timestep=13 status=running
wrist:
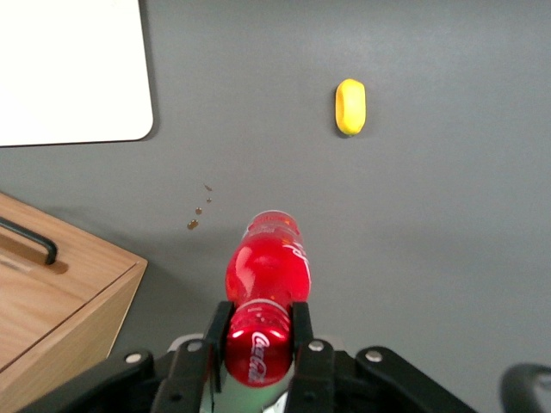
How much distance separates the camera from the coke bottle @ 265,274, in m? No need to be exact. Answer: 0.17 m
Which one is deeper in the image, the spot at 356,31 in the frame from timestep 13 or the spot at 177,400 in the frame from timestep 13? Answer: the spot at 356,31 in the frame from timestep 13
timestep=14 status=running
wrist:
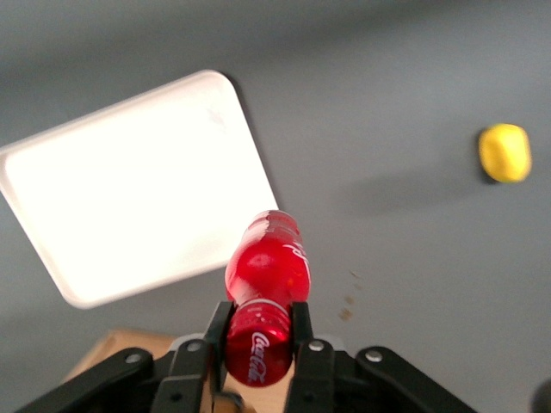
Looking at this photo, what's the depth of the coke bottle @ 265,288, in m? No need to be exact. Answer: 0.16 m
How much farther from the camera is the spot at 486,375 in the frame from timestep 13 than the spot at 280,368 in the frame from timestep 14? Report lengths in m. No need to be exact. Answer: 0.53 m
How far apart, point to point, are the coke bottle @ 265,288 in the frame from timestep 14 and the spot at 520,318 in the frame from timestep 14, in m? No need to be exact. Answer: 0.58 m
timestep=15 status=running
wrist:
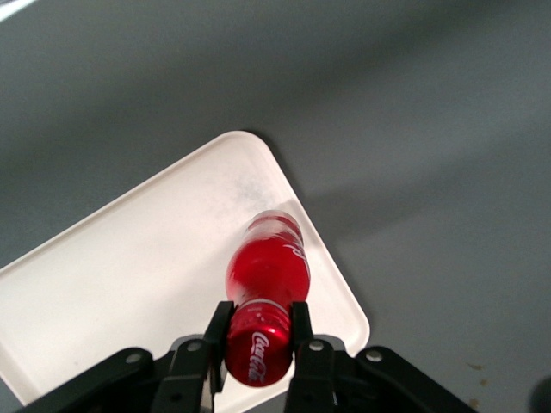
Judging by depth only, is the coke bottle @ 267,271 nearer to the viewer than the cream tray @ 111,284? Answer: yes
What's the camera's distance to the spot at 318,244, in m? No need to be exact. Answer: 0.34 m
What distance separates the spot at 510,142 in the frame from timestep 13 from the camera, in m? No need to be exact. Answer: 0.55 m
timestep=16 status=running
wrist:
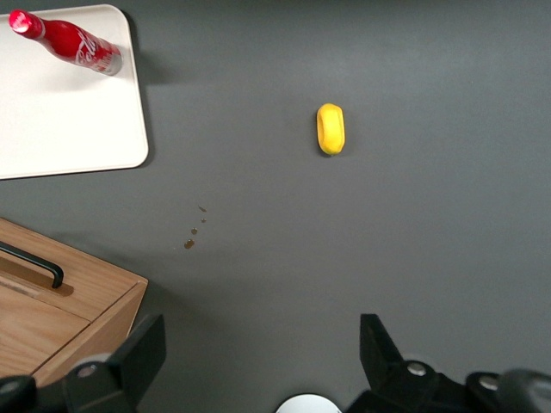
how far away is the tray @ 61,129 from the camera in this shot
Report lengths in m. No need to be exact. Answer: 0.58 m
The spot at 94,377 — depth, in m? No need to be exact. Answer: 0.09 m
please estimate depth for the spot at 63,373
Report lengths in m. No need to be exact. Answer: 0.40 m
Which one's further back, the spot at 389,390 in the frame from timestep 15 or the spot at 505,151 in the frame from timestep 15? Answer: the spot at 505,151 in the frame from timestep 15
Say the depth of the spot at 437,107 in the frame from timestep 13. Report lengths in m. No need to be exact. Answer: 0.54 m
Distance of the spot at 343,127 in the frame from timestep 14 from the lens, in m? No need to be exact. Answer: 0.46 m
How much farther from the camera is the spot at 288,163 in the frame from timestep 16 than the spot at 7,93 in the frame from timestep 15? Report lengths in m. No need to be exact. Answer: 0.28 m
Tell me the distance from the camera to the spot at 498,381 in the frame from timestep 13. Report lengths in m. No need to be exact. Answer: 0.66 m
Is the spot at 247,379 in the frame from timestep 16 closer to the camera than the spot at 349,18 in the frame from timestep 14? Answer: no
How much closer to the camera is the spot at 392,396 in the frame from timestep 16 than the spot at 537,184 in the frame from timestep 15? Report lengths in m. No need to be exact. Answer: 0.25 m
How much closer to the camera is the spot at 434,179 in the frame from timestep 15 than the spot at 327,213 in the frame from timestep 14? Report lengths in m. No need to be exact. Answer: 0.17 m
